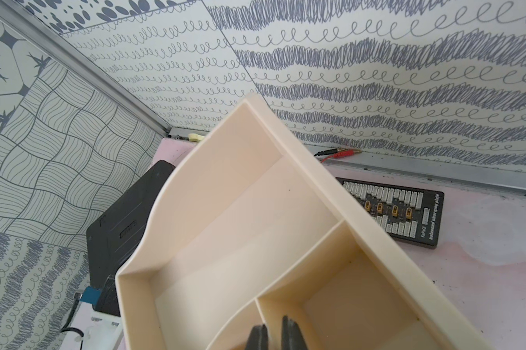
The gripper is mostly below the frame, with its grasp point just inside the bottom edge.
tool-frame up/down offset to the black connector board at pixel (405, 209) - 8.7 centimeters down.
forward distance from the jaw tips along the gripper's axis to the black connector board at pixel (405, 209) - 23.4 centimeters.
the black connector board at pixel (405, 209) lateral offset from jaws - 17.4 centimeters to the right.
